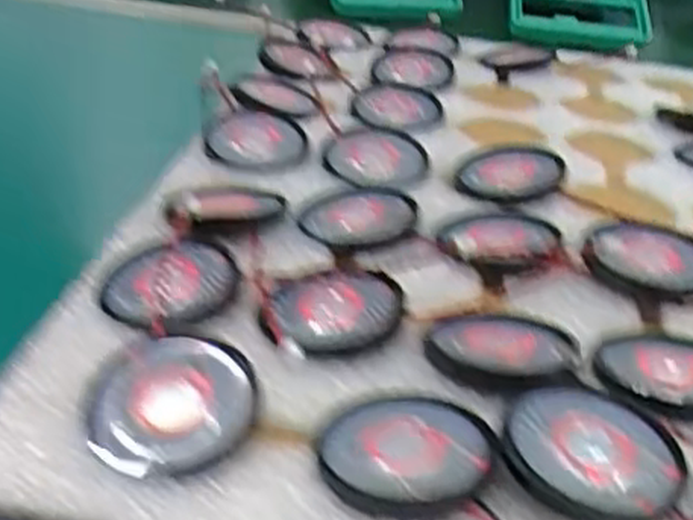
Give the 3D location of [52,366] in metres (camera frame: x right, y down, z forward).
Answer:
(-0.061, 0.022, 0.174)

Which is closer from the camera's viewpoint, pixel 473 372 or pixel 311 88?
pixel 473 372

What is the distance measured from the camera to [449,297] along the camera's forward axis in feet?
0.686

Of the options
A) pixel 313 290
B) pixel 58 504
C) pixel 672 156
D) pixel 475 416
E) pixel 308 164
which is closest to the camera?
pixel 58 504

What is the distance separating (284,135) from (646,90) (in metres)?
0.177

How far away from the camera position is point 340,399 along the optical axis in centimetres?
17.5

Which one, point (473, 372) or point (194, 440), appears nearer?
point (194, 440)

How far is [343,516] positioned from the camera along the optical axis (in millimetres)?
148

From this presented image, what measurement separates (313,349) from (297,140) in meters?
0.113

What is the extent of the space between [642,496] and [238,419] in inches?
2.96

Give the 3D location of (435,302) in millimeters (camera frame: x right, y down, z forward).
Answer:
(21, 10, 206)

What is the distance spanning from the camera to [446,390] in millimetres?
177

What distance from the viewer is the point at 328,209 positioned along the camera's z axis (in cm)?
24.1

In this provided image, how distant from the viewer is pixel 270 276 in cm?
20.6

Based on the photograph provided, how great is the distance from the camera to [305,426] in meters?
0.168

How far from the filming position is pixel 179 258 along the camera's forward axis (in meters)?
0.207

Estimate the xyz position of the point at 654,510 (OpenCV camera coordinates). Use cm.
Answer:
(5.4, 4.4, 15.1)

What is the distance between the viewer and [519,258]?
22.4 centimetres

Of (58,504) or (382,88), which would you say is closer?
(58,504)

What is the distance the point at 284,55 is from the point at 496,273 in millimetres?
174

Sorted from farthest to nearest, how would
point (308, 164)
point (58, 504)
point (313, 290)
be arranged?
point (308, 164) > point (313, 290) > point (58, 504)

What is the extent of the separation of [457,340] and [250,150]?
0.108 meters
